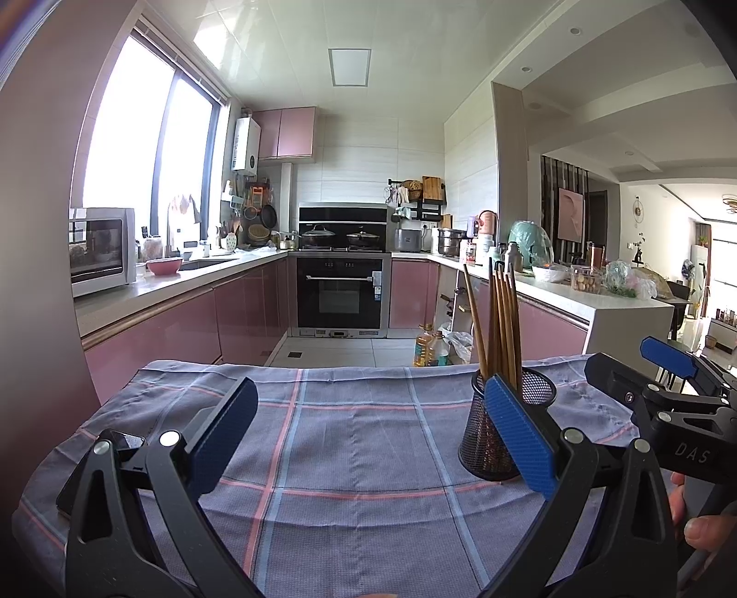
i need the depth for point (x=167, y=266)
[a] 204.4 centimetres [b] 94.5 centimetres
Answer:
[b]
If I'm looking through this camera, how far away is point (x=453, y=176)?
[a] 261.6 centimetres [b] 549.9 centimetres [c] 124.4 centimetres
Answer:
[a]
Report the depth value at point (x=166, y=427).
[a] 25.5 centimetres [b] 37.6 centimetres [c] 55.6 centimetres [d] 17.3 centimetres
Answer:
[a]
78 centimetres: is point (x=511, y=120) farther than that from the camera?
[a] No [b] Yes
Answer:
[b]
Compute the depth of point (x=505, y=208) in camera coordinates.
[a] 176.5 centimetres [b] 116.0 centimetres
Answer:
[a]
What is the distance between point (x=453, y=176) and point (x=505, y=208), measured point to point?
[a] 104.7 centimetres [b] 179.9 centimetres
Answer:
[a]
